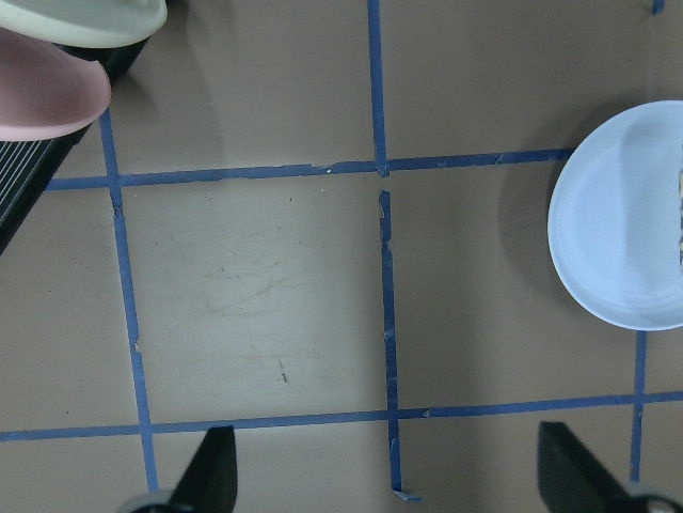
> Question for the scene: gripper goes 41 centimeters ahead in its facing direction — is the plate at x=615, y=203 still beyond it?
no
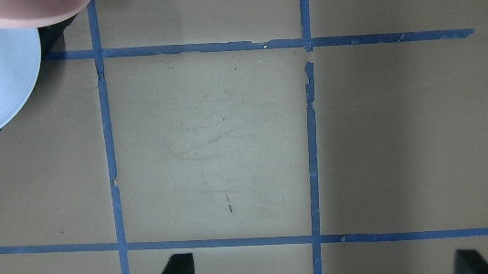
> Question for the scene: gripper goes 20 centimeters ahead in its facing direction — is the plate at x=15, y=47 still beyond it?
yes
